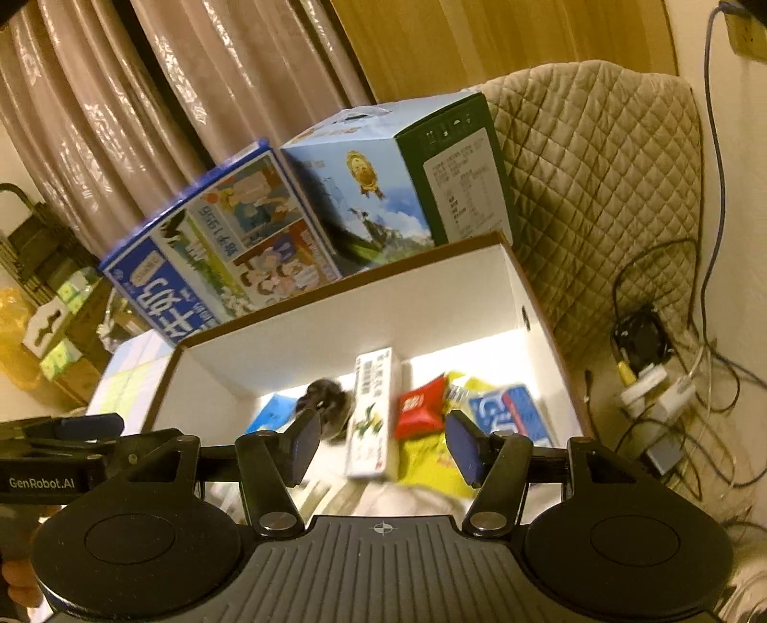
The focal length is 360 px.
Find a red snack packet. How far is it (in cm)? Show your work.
Location: (419, 418)
Edge pixels: (399, 406), (441, 409)
Size in pixels = √((441 - 399)² + (409 - 406)²) = 42 px
Real size ≈ 3.5 cm
Depth = focal length × real size / size in pixels = 360 × 3.5 / 42 = 30.0 cm
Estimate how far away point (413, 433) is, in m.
0.282
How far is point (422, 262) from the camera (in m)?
0.279
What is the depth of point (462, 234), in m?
0.344
